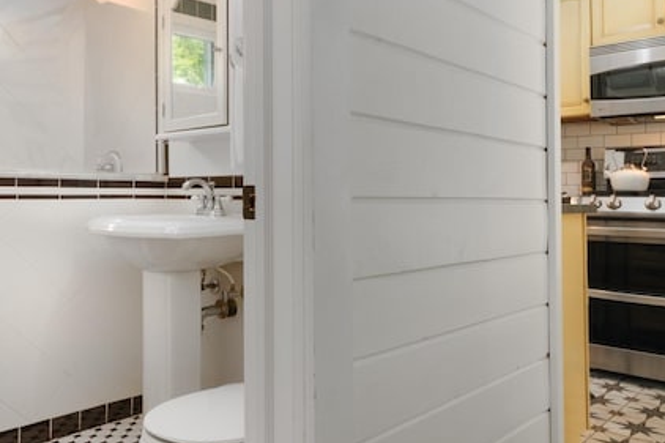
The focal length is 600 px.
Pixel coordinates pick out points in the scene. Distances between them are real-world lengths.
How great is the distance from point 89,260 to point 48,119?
25.5 inches

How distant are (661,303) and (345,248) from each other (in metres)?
2.70

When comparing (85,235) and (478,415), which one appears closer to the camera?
(478,415)

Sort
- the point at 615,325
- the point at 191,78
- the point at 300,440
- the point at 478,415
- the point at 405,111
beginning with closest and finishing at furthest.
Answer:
the point at 300,440
the point at 405,111
the point at 478,415
the point at 191,78
the point at 615,325

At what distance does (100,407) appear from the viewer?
2.56m

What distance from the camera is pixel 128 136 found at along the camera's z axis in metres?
2.70

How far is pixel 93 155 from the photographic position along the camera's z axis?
263 cm

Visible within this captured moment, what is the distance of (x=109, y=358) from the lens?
8.53ft

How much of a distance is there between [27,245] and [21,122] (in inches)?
21.4

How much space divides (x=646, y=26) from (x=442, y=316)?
116 inches

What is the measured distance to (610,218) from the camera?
325cm

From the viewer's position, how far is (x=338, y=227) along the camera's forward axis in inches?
36.3

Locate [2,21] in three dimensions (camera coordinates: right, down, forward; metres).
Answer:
(-1.37, -0.83, 2.41)

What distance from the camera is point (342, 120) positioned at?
0.93 metres

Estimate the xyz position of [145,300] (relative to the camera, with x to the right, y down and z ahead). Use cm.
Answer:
(-70, 29, 224)

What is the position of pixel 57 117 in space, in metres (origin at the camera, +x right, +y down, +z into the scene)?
(-1.21, -0.46, 2.57)

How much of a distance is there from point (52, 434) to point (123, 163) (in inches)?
45.8

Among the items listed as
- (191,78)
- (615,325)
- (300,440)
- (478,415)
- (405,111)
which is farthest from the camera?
(615,325)

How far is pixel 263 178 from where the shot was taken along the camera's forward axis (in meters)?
0.92

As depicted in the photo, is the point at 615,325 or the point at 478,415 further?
the point at 615,325

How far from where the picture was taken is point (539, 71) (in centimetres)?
156

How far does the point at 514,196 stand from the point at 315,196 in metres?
0.72

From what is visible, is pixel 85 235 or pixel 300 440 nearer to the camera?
pixel 300 440
